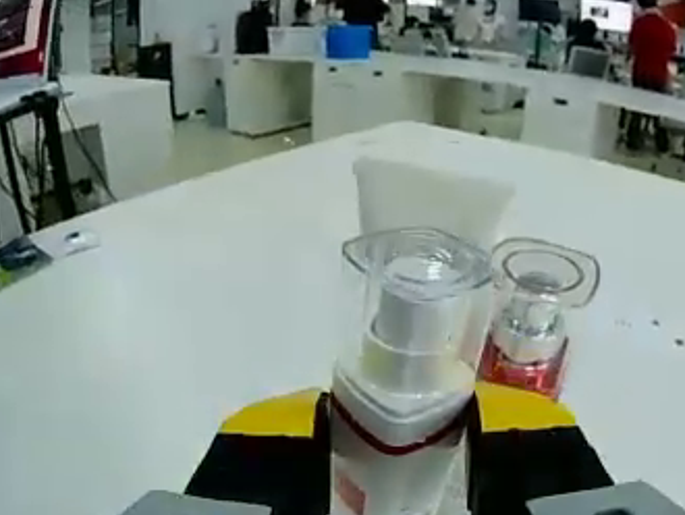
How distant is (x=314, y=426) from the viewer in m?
0.094

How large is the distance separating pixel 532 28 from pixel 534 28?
0.028 metres

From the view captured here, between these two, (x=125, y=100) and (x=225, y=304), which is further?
(x=125, y=100)

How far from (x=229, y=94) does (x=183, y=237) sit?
3.662 m

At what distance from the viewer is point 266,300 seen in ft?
1.344

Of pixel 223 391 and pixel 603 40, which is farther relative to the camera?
pixel 603 40

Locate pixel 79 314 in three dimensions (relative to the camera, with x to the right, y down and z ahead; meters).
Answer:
(-0.259, 0.063, 0.375)

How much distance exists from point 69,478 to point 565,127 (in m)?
2.295

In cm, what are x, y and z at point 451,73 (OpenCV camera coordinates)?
(65.3, -111.5, 244.8)

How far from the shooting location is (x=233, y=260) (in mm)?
473

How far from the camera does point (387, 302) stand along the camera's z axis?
89 millimetres

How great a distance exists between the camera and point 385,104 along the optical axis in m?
2.712

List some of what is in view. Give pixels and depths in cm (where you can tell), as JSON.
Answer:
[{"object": "clear pump bottle", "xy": [399, 408]}, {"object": "small red-banded bottle", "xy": [532, 320], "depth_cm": 13.2}, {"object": "white tube", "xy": [428, 200], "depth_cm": 15.2}]

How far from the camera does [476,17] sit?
15.634ft

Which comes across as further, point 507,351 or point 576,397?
point 576,397

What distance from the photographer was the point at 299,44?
326.6cm

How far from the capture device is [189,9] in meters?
4.019

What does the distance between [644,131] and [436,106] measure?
7.324 feet
